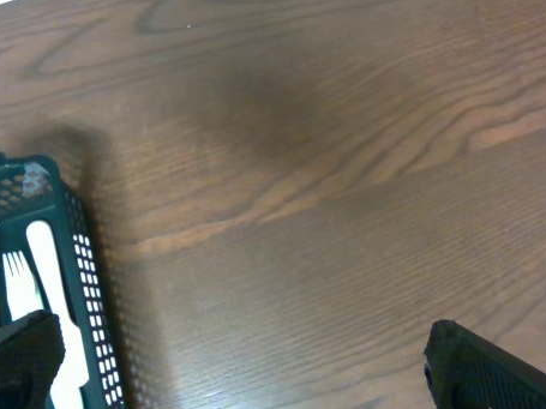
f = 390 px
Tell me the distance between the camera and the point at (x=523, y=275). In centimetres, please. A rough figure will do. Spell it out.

thirty-eight centimetres

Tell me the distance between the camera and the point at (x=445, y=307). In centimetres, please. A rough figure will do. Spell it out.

thirty-seven centimetres

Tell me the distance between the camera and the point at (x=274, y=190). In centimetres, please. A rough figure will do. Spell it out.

thirty-nine centimetres

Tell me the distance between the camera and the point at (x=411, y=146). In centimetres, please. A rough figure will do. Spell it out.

forty centimetres

